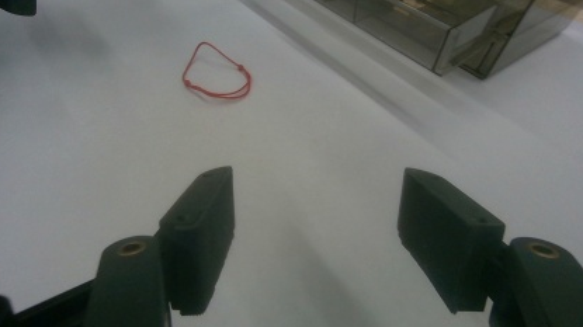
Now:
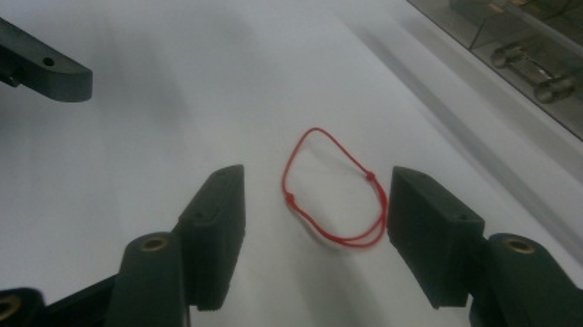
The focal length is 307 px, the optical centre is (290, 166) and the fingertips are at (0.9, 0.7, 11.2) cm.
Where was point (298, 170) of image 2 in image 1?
[194, 71]
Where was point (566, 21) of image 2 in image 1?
out of view
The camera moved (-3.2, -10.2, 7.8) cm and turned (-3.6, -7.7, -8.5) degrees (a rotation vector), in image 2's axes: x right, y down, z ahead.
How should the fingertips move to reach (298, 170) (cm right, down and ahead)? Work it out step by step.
Match in image 1: (194, 71)
Lens distortion: small
Corrected for the turn = (194, 71) rotated by (3.6, 7.7, 8.5) degrees = (252, 42)
Parallax in y = 42 - 170 = -128 px
Pixels from centre = 42 - 166 = -124 px
Depth = (focal length × move down - pixels from centre × move ahead) / parallax = (307 × (-10.2) - (-124) × 7.8) / (-128) = (-3131.4 - (-967.2)) / (-128) = -2164.2 / (-128) = 16.9 cm
Right of the camera = (x - centre x) × depth / focal length = (298 - 290) × 16.9 / 307 = 0.4 cm
Down from the camera = (y - centre y) × depth / focal length = (170 - 166) × 16.9 / 307 = 0.2 cm
Offset = (right, down, depth) - fingertips = (0.4, 0.2, 16.9) - (0.9, 0.7, 11.2) = (-0.5, -0.5, 5.7) cm
If I closed now, would that point be between the fingertips? no
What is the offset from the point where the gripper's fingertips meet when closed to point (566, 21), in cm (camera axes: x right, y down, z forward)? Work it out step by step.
Match in image 1: out of view, so can't triangulate
Depth ≈ 17.9 cm
Right of the camera ≈ 16.3 cm
Down from the camera ≈ -8.5 cm
Offset = (right, down, depth) - fingertips = (16.3, -8.5, 17.9) - (0.9, 0.7, 11.2) = (15.4, -9.2, 6.7) cm
If I closed now, would that point be between the fingertips? no
